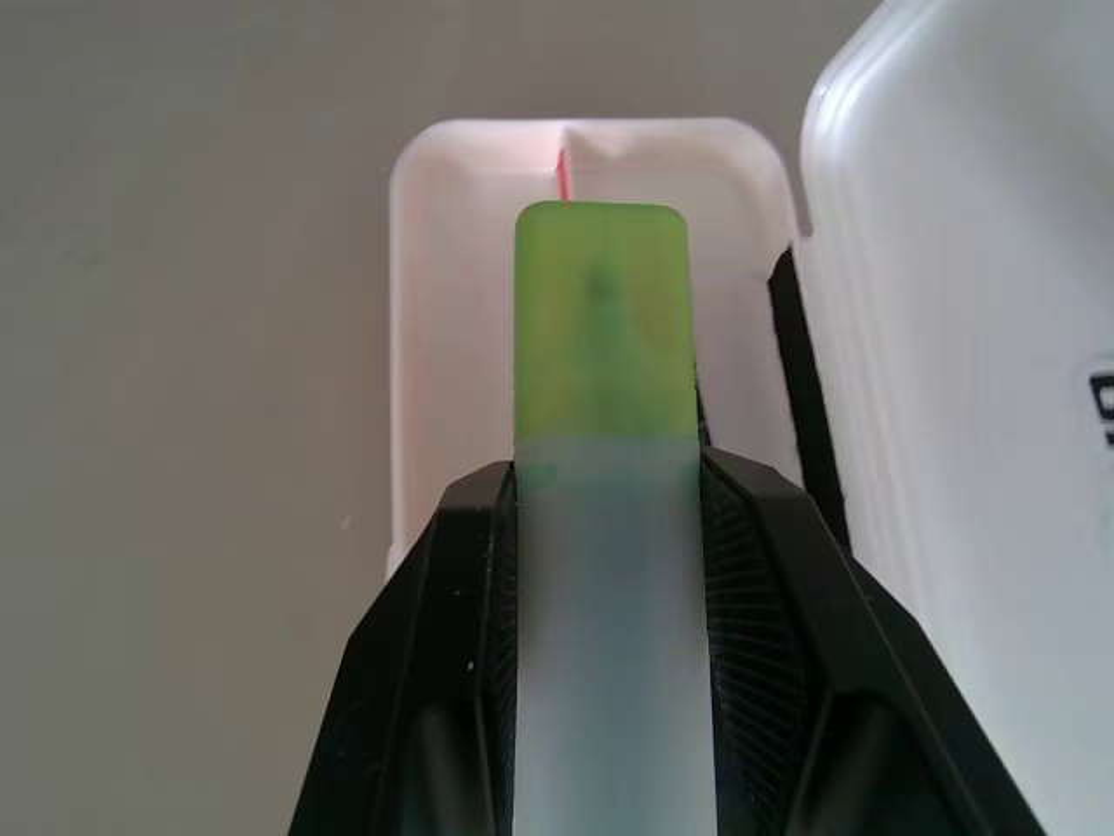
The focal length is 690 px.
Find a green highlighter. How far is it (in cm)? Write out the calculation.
Position in the image: (613, 749)
Edge pixels: (519, 519), (698, 519)
Apparent size = 698 − 519 = 179 px
True size ≈ 2.3 cm
Depth = focal length × true size / apparent size = 690 × 2.3 / 179 = 8.9 cm
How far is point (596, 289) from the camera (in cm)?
9.5
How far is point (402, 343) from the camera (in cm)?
14.8
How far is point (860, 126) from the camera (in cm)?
14.8
